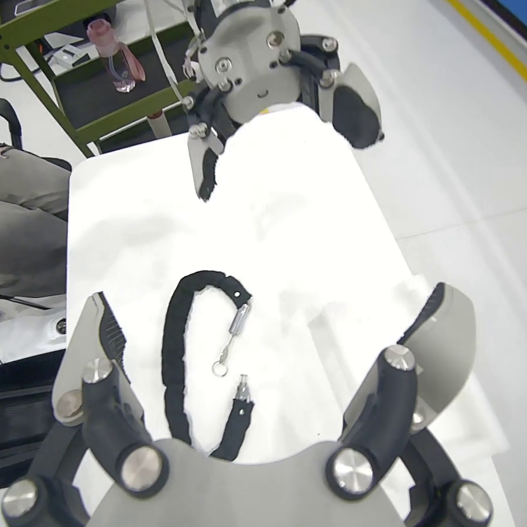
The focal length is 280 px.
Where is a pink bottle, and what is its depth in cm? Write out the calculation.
Pixel: (116, 55)
Opposite edges: (102, 61), (128, 47)
Size in pixels = sqrt((128 - 102)^2 + (61 - 47)^2) = 30 px
Actual size ≈ 9.3 cm
Distance from the camera = focal length * actual size / size in pixels = 280 * 9.3 / 30 = 86.8 cm
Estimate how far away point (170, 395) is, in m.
0.426
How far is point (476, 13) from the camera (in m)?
1.639
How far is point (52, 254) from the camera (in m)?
0.696
